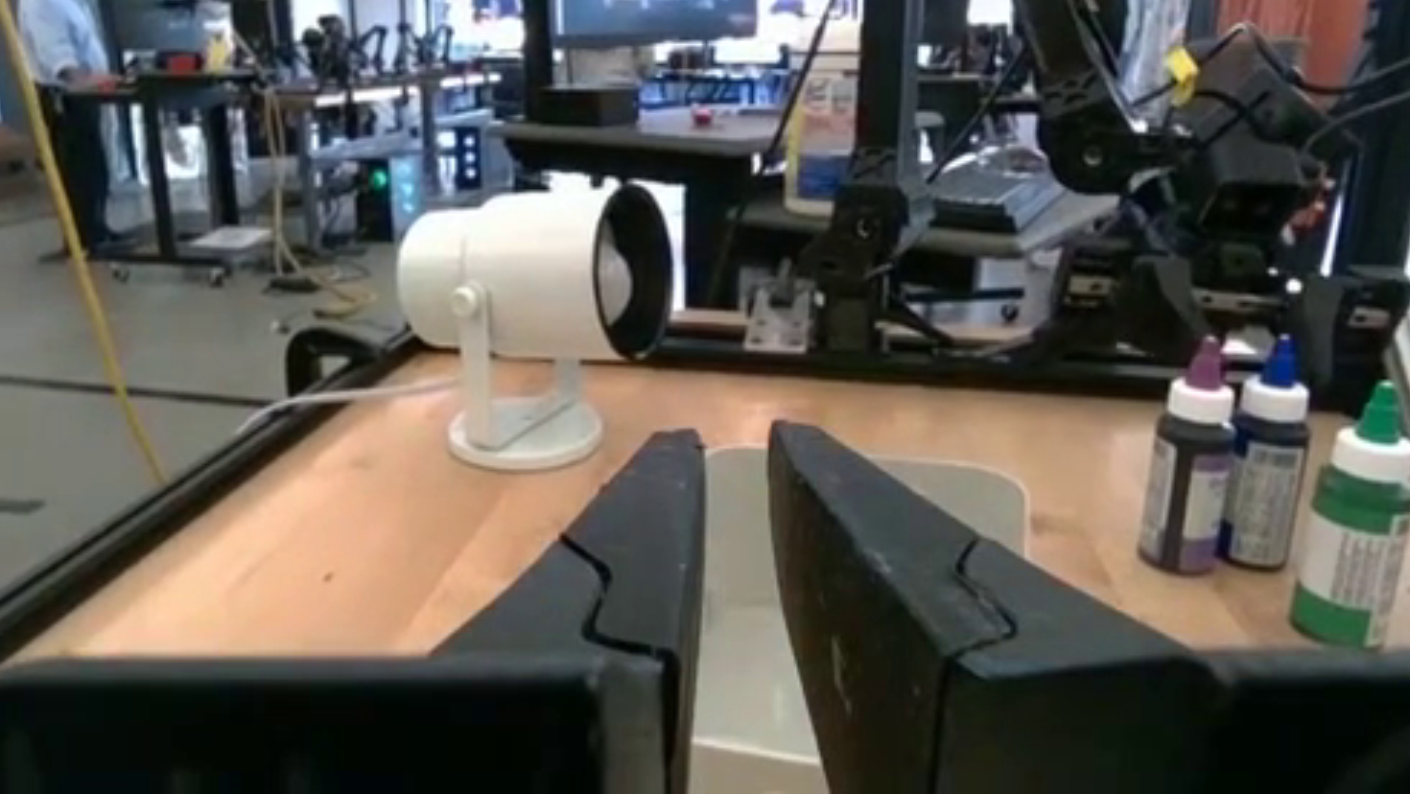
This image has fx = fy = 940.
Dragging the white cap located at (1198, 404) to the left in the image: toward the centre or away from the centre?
toward the centre
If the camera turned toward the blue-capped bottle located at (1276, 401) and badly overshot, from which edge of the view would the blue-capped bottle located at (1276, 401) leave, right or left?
left
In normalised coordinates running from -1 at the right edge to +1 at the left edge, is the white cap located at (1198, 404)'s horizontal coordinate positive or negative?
negative
